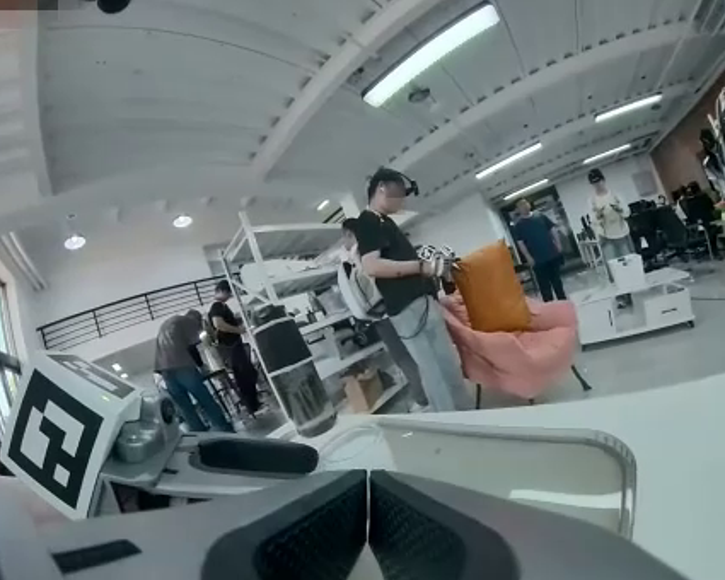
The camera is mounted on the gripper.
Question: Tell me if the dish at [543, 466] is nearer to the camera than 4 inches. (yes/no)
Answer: no

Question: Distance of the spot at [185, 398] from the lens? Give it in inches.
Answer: 86.2 inches

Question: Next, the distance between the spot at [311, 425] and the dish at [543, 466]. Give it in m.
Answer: 0.389 meters

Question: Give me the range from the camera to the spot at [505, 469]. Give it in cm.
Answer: 17.3 centimeters

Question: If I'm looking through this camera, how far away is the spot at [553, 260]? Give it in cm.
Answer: 317.8 centimeters

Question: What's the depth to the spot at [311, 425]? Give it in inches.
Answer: 17.0 inches

